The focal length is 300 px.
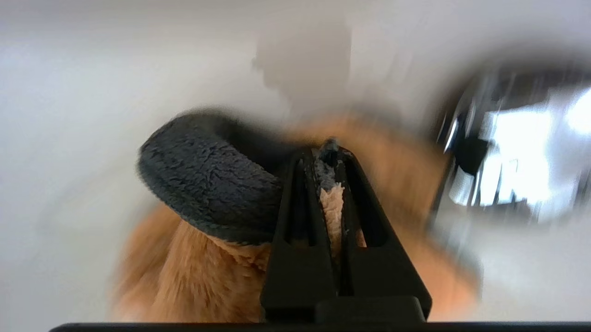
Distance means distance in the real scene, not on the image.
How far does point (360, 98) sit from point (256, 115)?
4.9 cm

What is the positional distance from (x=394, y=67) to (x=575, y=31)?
0.07m

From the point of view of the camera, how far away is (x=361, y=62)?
0.13 metres

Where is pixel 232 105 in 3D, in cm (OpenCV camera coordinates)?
(-3.0, -3.1, 14.3)

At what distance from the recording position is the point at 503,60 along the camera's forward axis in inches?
4.86

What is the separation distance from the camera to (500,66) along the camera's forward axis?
124 mm

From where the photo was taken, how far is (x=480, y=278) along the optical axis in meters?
0.16

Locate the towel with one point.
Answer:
[194, 276]

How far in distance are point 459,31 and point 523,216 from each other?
0.09m

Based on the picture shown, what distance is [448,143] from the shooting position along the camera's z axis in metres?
0.14

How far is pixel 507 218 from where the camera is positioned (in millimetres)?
144

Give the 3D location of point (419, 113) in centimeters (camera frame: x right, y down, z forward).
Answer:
(5.5, -2.6, 13.4)

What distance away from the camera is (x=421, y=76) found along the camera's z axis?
0.13 m

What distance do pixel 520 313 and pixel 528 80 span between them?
0.12 m

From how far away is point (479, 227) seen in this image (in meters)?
0.15
